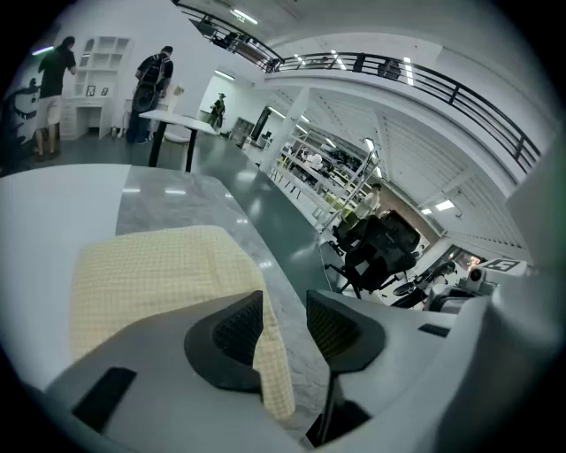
Q1. So how far away from us is pixel (345,241) in this picture?
A1. 2.23 m

Q2. So how far away from us is pixel (173,218) in this picture?
A2. 0.23 m

Q3. So how far away from us is pixel (302,256) in this picture?
A3. 1.59 m

Q4. So how far away from us is pixel (356,117) in this picture?
A4. 2.74 m

Q5. So how far away from us is pixel (269,189) in this picture?
A5. 2.64 m

Q6. So how far away from us is pixel (332,154) in this picture?
A6. 2.16 m

Q7. How far away from the viewer does pixel (394,241) sit?
A7. 0.80 m

Q8. Can you measure pixel (356,117) to pixel (345,241)?
A8. 3.33 m

